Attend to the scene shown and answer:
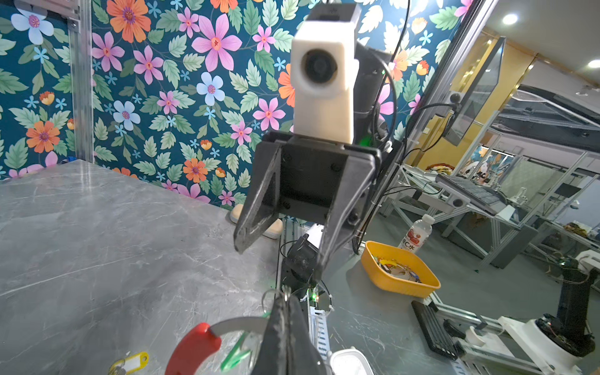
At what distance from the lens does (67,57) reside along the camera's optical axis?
59.5cm

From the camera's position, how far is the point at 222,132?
2.315 feet

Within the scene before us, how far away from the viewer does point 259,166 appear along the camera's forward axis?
156 millimetres

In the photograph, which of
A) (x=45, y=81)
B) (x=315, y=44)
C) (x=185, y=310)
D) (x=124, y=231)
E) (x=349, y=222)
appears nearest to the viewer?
(x=315, y=44)

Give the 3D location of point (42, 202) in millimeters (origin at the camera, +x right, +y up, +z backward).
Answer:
(-589, -29, -501)

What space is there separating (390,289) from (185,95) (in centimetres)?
85.7

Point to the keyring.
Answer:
(234, 357)

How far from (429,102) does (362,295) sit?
562mm

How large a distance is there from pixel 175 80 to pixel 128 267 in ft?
1.673

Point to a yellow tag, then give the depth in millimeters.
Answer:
[130, 362], 321 millimeters

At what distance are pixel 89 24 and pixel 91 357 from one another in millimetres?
774

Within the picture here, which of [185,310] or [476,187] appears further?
[476,187]

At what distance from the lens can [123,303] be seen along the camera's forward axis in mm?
385

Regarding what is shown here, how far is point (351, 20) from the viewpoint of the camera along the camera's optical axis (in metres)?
0.113

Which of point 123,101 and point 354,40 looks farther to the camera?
point 123,101

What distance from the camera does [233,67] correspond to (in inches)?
24.61

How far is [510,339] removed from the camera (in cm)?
65.8

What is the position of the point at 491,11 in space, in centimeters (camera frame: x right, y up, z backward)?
(51.0, 41.7, -52.5)

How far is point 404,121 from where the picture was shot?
662 millimetres
